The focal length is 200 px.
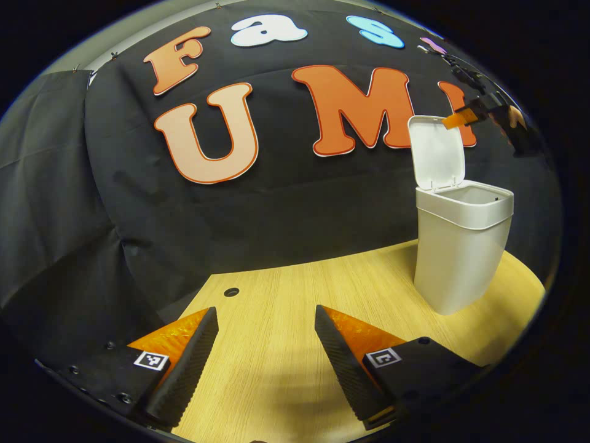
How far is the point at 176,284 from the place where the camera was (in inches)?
10.50

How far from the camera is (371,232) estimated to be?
0.255 meters

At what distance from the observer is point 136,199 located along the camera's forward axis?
0.215 metres

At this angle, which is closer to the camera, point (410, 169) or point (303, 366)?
point (303, 366)

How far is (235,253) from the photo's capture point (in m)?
0.271

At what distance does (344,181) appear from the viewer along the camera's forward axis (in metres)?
0.215

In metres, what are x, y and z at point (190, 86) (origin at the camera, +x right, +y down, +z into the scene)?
(-0.116, -0.190, 0.159)

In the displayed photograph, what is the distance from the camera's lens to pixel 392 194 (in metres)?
0.225

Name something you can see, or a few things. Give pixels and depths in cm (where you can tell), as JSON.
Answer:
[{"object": "pale wooden desktop", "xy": [276, 308], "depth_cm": 21.7}, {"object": "white plastic desktop garbage bin", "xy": [458, 258]}]

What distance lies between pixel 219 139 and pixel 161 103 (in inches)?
4.45

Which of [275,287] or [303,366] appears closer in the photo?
[303,366]

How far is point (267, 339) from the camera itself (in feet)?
0.570

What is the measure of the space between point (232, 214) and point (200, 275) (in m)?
0.140

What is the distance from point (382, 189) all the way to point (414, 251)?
0.404ft

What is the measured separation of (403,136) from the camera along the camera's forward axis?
186mm

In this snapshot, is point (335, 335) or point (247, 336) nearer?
point (335, 335)

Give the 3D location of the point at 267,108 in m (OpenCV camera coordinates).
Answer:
(-0.023, -0.134, 0.173)

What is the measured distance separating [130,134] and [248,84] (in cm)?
19.1
